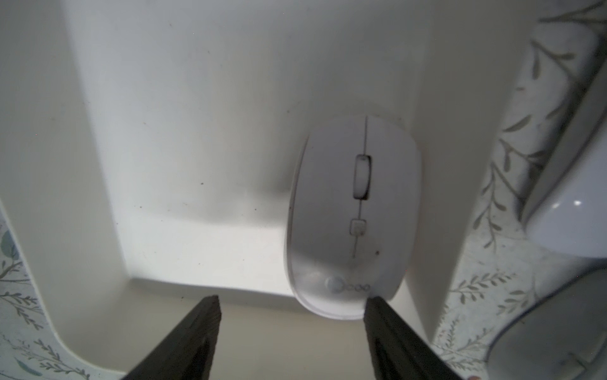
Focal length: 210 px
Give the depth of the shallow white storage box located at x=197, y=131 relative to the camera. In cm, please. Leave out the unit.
10.9
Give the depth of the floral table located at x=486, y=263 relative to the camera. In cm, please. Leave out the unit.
12.1
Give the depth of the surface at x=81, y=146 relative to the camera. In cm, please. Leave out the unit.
11.0
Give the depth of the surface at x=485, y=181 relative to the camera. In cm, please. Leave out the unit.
10.4
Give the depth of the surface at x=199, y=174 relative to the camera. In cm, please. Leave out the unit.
11.6
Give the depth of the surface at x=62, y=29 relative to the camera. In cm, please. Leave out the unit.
9.7
